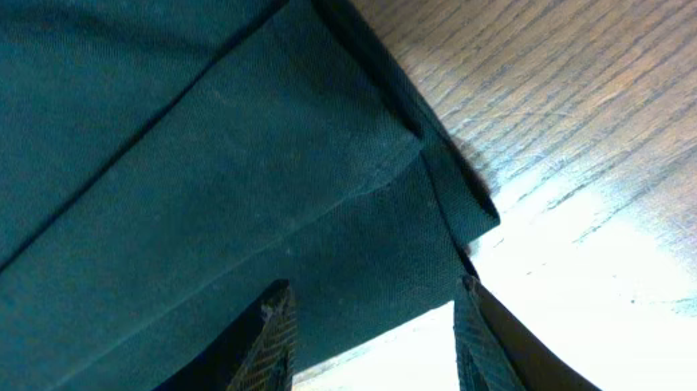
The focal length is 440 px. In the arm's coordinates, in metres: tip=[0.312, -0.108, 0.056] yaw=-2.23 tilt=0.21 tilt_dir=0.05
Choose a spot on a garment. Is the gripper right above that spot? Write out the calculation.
Garment: at (201, 153)
Where the gripper would land: (398, 199)
Offset right in the picture ~ -0.075 m
Offset up in the picture ~ 0.015 m
Picture right, in the arm's axes = (cos(yaw), sin(yaw)) = (cos(-2.23), sin(-2.23)) = (-0.612, -0.790)
Picture up, in the arm's axes = (-sin(yaw), cos(yaw)) = (0.790, -0.612)
Move = offset right * picture right + offset up * picture up = -0.075 * (-0.612, -0.790) + 0.015 * (0.790, -0.612) = (0.058, 0.050) m
Goal = tip + move = (0.312, -0.108) + (0.058, 0.050) = (0.370, -0.058) m
Distance to move = sqrt(0.058**2 + 0.050**2) = 0.077 m
Lined up (within 0.02 m)? 0.077 >= 0.02, so no
